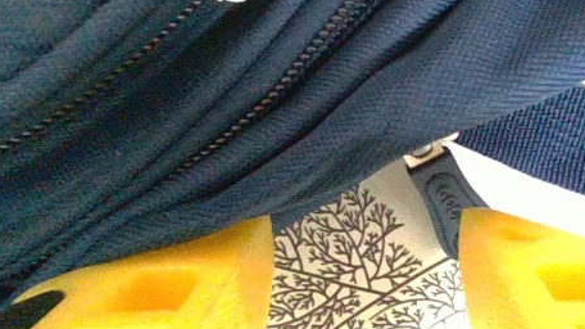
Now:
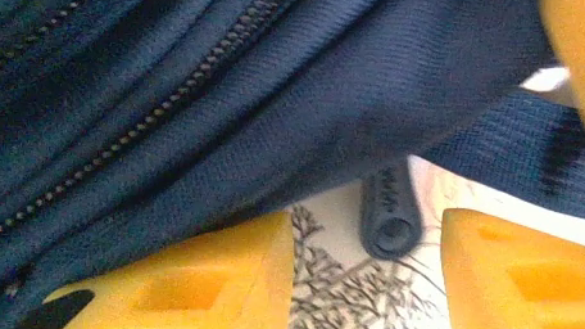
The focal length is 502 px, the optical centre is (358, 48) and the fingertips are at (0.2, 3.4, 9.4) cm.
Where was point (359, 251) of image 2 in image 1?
[437, 248]
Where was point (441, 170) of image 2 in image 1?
[515, 171]
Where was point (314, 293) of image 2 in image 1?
[395, 287]
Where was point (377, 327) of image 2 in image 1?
[455, 322]
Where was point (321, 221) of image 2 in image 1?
[400, 219]
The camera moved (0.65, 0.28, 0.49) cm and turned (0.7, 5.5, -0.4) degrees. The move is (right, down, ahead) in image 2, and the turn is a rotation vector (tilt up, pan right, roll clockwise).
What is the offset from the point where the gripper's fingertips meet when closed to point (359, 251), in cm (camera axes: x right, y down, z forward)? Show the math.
In image 1: (437, 248)
Lens distortion: small
Without the rotation = (437, 248) rotated by (-0.7, -5.5, 0.4) degrees = (387, 253)
Shift in x = 387 - 359 = 28 px
Pixels from centre = 387 - 358 = 29 px
Depth = (focal length · move right - pixels from centre · move ahead) / shift = (502 · 0.65 - 29 · 0.49) / 28 = (326.3 - 14.21) / 28 = 312.09 / 28 = 11.1 cm
Right of the camera = (x - centre x) · depth / focal length = (359 - 358) · 11.1 / 502 = 0.0 cm
Down from the camera = (y - centre y) · depth / focal length = (251 - 48) · 11.1 / 502 = 4.5 cm
Offset = (right, down, depth) - fingertips = (0.0, 4.5, 11.1) - (0.2, 3.4, 9.4) = (-0.2, 1.1, 1.7) cm
If I closed now, would that point be between the fingertips? maybe
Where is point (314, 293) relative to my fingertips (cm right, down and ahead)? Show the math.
In image 1: (395, 287)
Lens distortion: small
Without the rotation = (395, 287) rotated by (-0.7, -5.5, 0.4) degrees = (345, 294)
Shift in x = 345 - 314 = 31 px
Pixels from centre = 345 - 358 = -13 px
Depth = (focal length · move right - pixels from centre · move ahead) / shift = (502 · 0.65 - (-13) · 0.49) / 31 = (326.3 - (-6.37)) / 31 = 332.67 / 31 = 10.7 cm
Right of the camera = (x - centre x) · depth / focal length = (314 - 358) · 10.7 / 502 = -0.9 cm
Down from the camera = (y - centre y) · depth / focal length = (293 - 48) · 10.7 / 502 = 5.2 cm
Offset = (right, down, depth) - fingertips = (-0.9, 5.2, 10.7) - (0.2, 3.4, 9.4) = (-1.1, 1.8, 1.3) cm
If I closed now, would that point be between the fingertips? no
